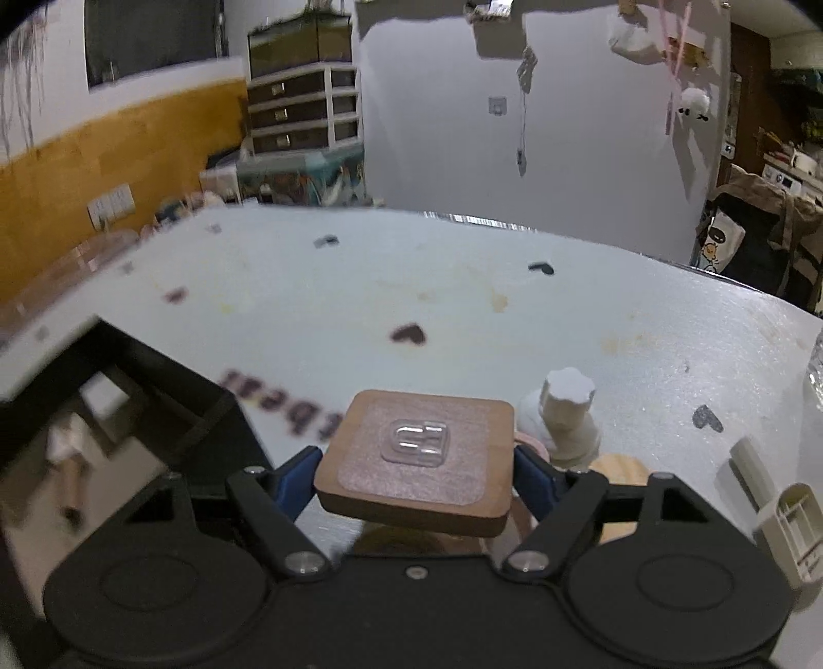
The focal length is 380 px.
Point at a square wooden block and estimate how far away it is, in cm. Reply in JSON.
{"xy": [364, 477], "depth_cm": 11.4}
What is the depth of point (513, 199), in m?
1.093
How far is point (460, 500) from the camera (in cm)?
10.5
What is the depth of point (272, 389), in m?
0.255
